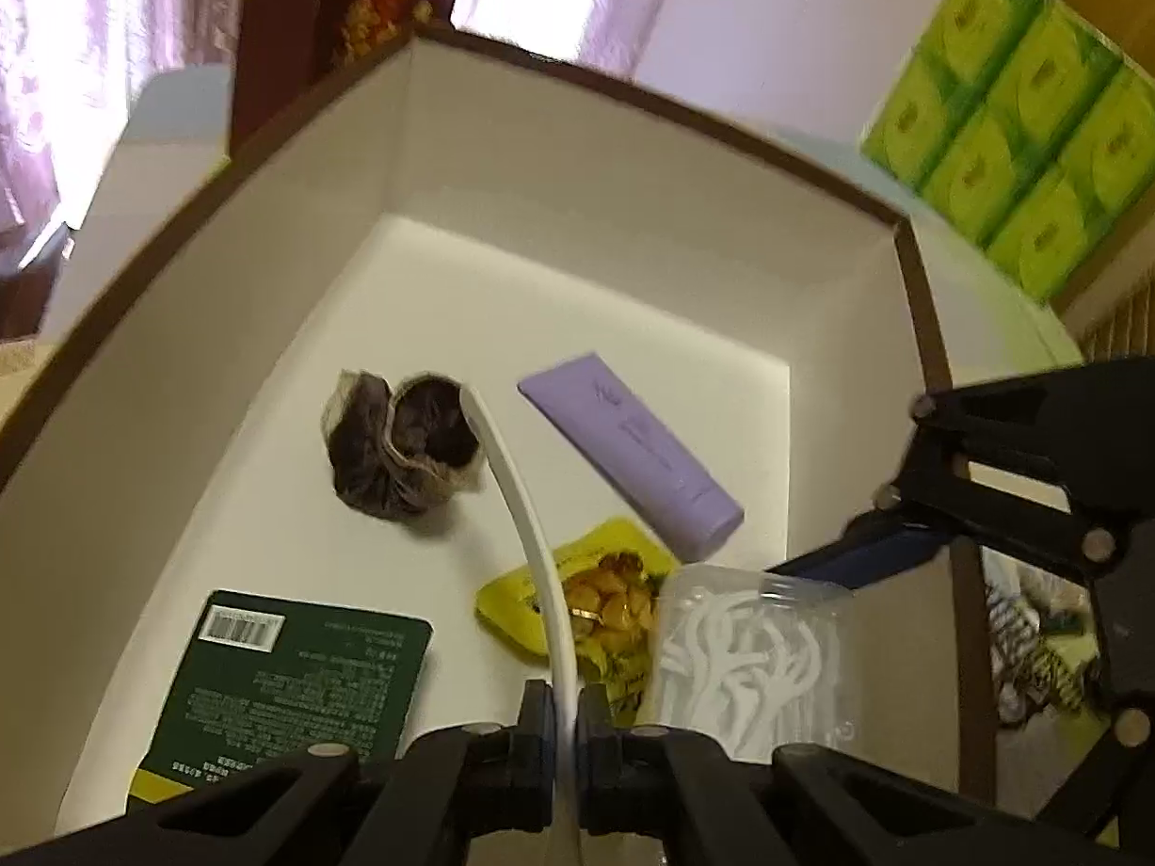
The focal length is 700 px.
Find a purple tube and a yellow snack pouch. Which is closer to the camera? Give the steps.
Purple tube: pixel (632, 454), depth: about 28.8 cm
Yellow snack pouch: pixel (611, 586), depth: about 25.8 cm
Compare the depths: 25.8 < 28.8
Answer: yellow snack pouch
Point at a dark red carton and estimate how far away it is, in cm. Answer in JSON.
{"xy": [321, 12], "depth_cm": 23.3}
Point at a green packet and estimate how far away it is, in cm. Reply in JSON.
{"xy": [293, 691], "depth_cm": 19.8}
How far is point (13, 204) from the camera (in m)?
1.01
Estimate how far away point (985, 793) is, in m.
0.14
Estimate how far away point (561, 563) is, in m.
0.26
